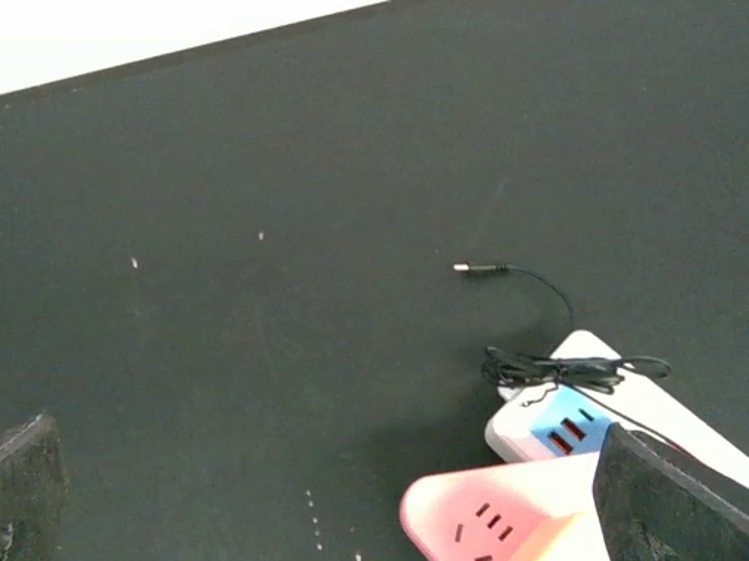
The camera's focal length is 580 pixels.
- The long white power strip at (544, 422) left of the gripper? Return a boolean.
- False
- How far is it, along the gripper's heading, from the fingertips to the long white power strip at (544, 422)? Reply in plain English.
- 6.1 inches along the approach axis.
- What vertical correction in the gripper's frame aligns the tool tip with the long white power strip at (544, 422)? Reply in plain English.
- It's 5.0 inches down.
